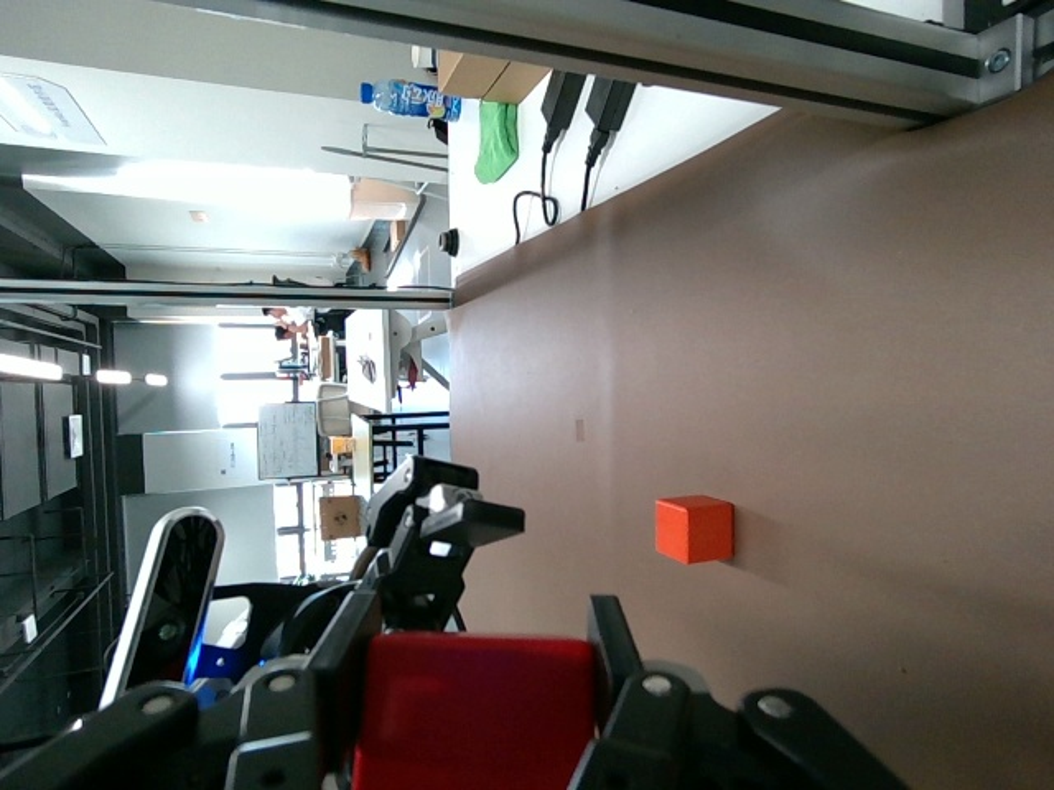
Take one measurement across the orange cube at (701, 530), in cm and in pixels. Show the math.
True size ≈ 6.9 cm
Edge pixels: (656, 530), (735, 530)
Apparent size = 735 − 656 = 79 px
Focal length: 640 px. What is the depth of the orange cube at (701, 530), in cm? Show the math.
Distance from the camera = focal length × true size ÷ apparent size = 640 × 6.9 ÷ 79 = 55.9 cm
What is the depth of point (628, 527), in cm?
73.7
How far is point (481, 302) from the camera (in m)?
1.253
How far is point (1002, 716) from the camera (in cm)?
35.1
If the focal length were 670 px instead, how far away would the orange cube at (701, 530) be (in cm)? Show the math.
Distance from the camera = focal length × true size ÷ apparent size = 670 × 6.9 ÷ 79 = 58.5 cm
